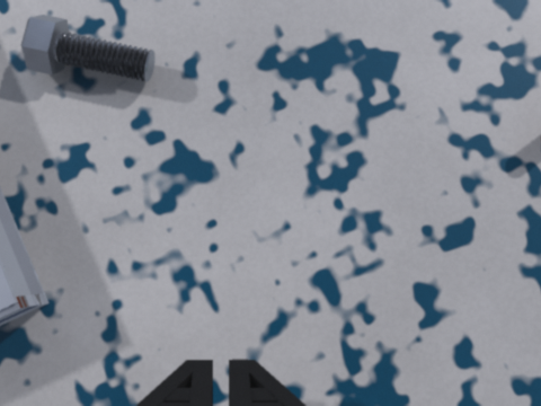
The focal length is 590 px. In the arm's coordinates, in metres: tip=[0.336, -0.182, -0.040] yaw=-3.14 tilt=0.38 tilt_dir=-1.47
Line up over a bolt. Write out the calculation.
Bolt: pixel (67, 49)
Where the gripper would land: (224, 383)
Offset right in the image ≈ -0.028 m
Offset up in the image ≈ 0.059 m
Image right, in the arm's axes = (cos(yaw), sin(yaw)) = (cos(-3.14), sin(-3.14)) = (-1.000, -0.002)
Image up, in the arm's axes = (-sin(yaw), cos(yaw)) = (0.002, -1.000)
Move = offset right × image right + offset up × image up = -0.028 × (-1.000, -0.002) + 0.059 × (0.002, -1.000) = (0.028, -0.059) m
New position = tip + move = (0.336, -0.182) + (0.028, -0.059) = (0.364, -0.241) m
Length of the move = √(0.028² + (-0.059)²) = 0.065 m
Lined up already (within 0.02 m)? 0.065 ≥ 0.02, so no
